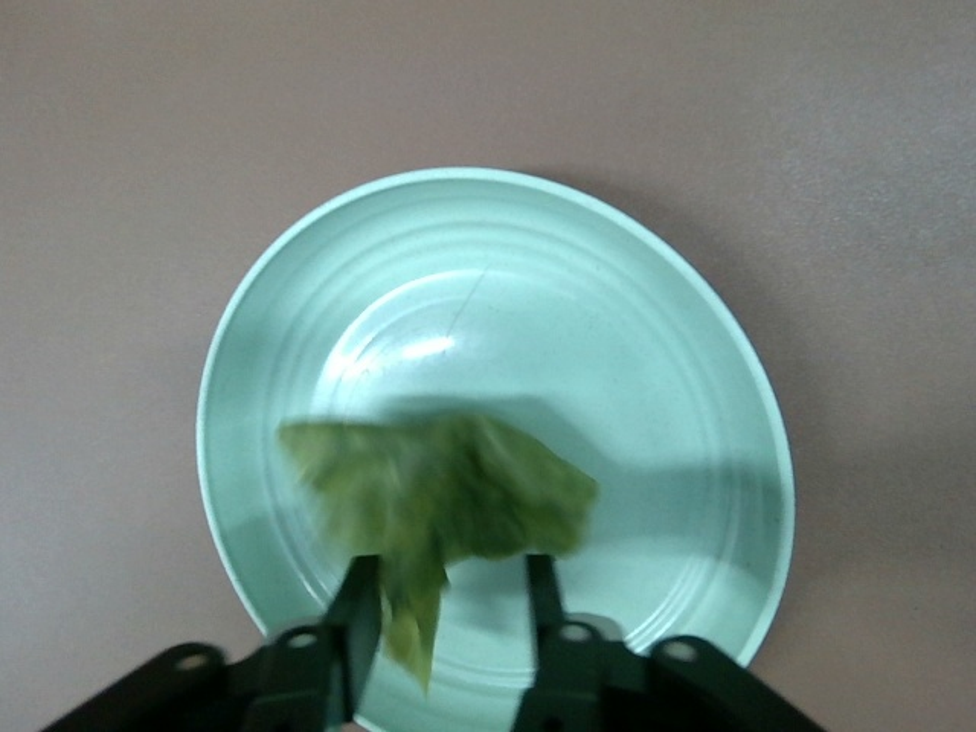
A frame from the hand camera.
Q: In gripper-forward terms, how far away is the mint green plate at (654,336) from the tips?
A: 1.6 cm
Q: Which way, and how far, should the hand shift sideways to be centered on the green lettuce at (443,488)?
A: left 0.4 cm
Q: Does the hand's line of travel pass the mint green plate at (654,336) at a distance of 4 cm or less?
A: nope
Q: Tell me how much farther the gripper must advance to line up with the green lettuce at (443,488).
A: 1.9 cm
